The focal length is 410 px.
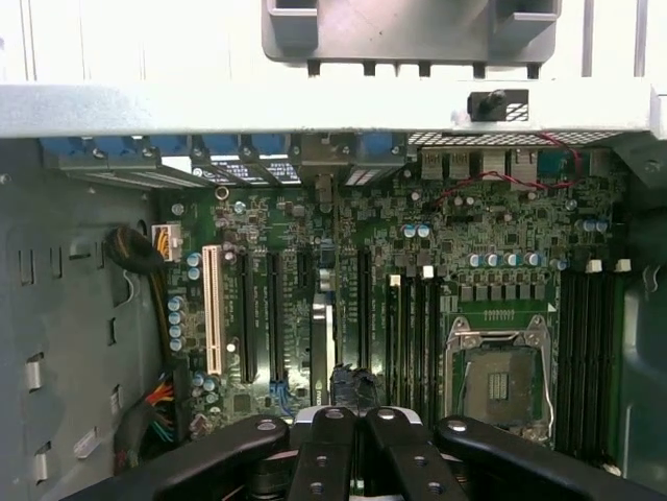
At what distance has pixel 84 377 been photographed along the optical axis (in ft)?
0.65

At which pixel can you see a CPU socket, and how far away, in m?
(500, 381), 0.291 m

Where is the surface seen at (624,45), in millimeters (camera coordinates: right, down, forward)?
(213, -153, 296)

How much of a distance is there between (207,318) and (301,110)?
0.598 feet

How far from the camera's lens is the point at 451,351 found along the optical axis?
0.947 feet

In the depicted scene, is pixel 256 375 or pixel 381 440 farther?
pixel 256 375

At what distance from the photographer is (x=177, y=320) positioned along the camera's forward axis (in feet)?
0.90

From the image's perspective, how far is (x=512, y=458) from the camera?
8.7 cm

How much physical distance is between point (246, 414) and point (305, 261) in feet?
0.38

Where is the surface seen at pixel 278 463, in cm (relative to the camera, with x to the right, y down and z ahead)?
(-1.2, 4.8, 9.3)

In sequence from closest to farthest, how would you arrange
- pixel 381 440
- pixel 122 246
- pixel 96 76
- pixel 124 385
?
pixel 381 440 < pixel 122 246 < pixel 124 385 < pixel 96 76

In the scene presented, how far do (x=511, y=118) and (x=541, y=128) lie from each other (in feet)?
0.03

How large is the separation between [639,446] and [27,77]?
49.9 centimetres

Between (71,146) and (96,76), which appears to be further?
(96,76)

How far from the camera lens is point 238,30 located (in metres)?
0.29

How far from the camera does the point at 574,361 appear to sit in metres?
0.29

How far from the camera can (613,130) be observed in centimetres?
13.2

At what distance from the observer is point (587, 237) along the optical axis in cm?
28.6

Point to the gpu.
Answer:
[320,349]
